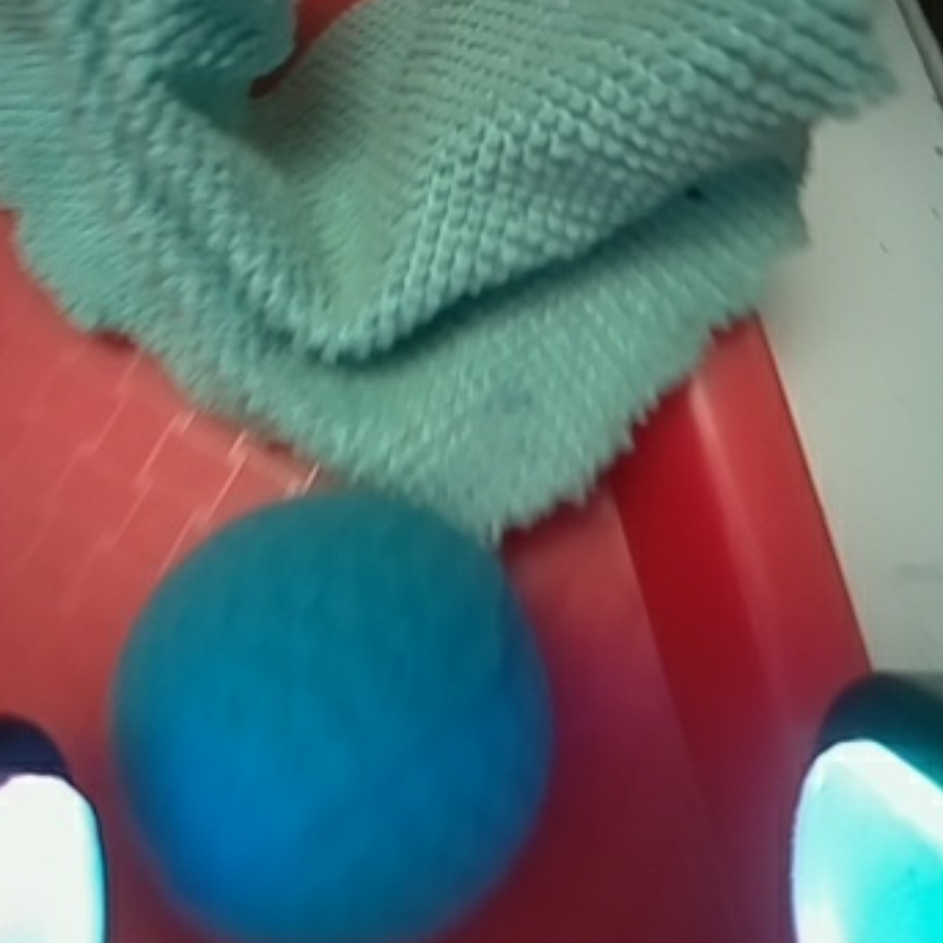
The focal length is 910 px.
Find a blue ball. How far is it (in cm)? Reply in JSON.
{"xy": [331, 724], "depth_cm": 7.0}
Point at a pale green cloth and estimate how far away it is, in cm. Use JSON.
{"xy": [397, 133], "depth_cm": 9.3}
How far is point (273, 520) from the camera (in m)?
0.081
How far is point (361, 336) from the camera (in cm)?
8.9
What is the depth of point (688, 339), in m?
0.091
